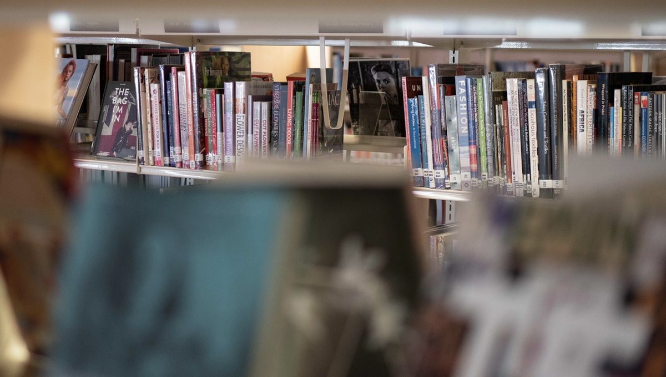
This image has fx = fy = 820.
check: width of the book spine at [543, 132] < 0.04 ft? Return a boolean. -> False
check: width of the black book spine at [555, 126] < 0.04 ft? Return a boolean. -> False
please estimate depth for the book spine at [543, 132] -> Roughly 6.8 ft from the viewpoint.
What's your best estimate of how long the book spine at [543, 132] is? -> 1.1 ft or so.
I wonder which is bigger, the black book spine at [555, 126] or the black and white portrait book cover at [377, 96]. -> That would be the black book spine.
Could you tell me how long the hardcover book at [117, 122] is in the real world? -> Around 0.8 ft, longest side.
